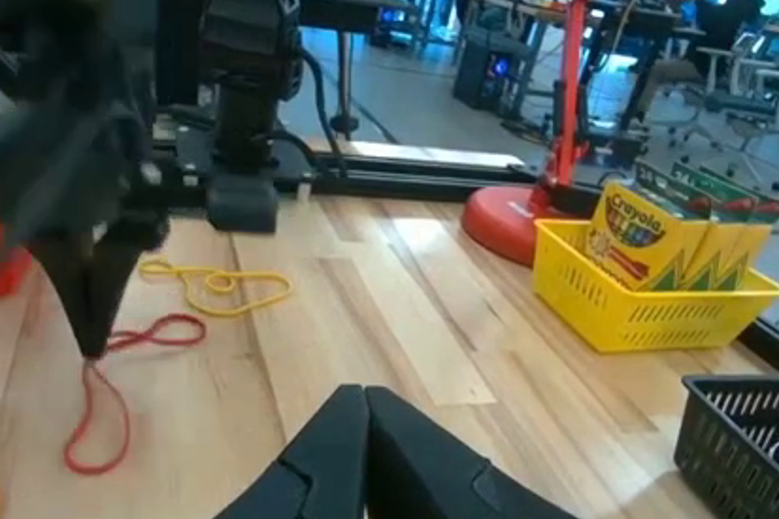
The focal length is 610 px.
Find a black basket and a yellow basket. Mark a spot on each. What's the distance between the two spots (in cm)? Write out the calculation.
Black basket: pixel (753, 487), depth ≈ 28.4 cm
Yellow basket: pixel (627, 319), depth ≈ 40.9 cm
Gap in the image plane ≈ 7.5 cm
Depth gap = 40.9 - 28.4 = 12.5 cm
Distance = sqrt(gap in the image plane^2 + depth gap^2) = sqrt(7.5^2 + 12.5^2) = 14.6 cm
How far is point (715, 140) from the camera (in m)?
3.676
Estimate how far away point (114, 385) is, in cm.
32.3
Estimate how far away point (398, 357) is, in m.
0.391
